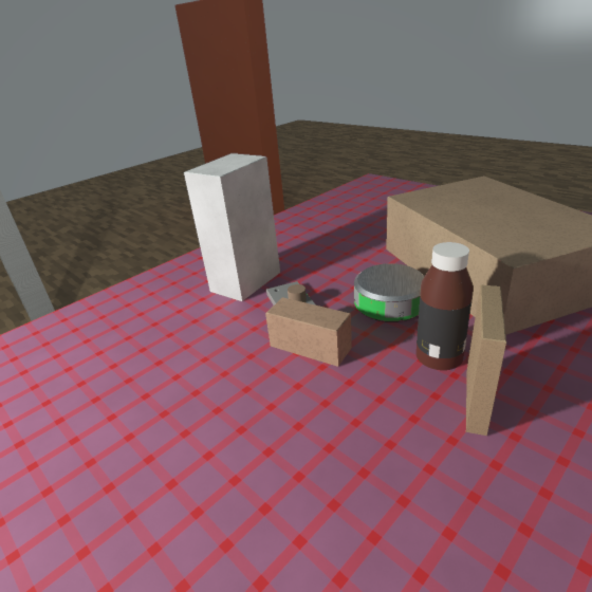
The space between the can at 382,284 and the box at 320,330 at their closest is 5.4 centimetres.
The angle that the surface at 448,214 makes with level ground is 0 degrees.
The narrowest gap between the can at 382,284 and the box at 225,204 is 12.6 centimetres.
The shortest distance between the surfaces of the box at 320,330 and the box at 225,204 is 8.9 centimetres.
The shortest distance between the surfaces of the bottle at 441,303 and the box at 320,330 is 6.6 centimetres.
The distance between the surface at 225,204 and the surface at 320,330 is 18.5 centimetres.
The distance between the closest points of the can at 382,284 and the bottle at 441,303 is 3.9 centimetres.
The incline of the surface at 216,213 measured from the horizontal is 90 degrees.
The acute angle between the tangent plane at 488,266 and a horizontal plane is 90 degrees.
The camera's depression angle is 32 degrees.
